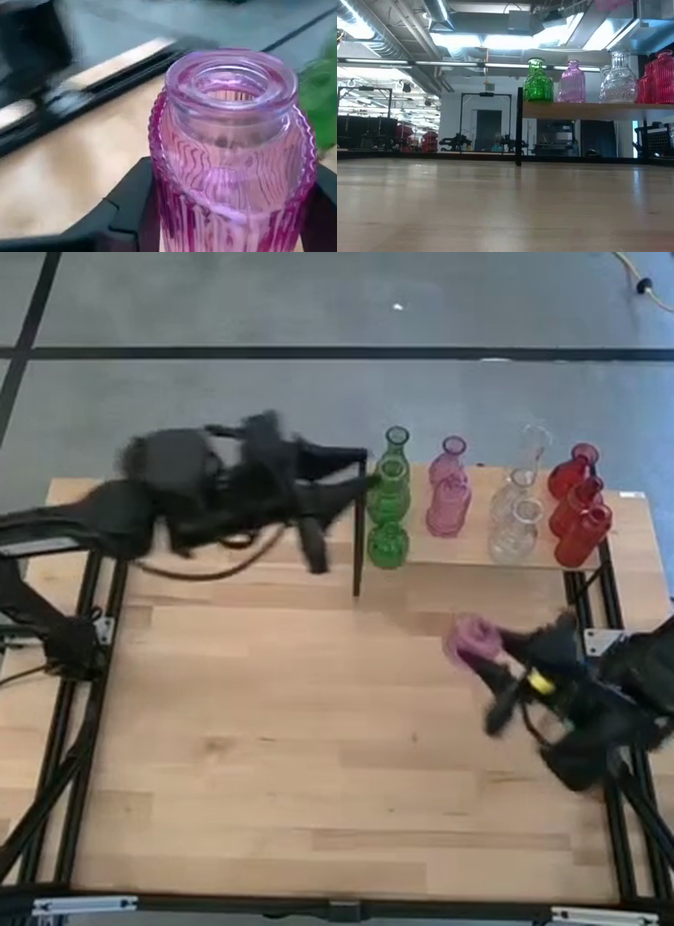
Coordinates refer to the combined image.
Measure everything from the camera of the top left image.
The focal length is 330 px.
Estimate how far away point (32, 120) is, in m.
0.692
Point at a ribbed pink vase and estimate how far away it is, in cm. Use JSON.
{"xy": [231, 176], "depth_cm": 8.3}
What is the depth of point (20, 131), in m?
0.661
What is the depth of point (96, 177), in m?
0.555
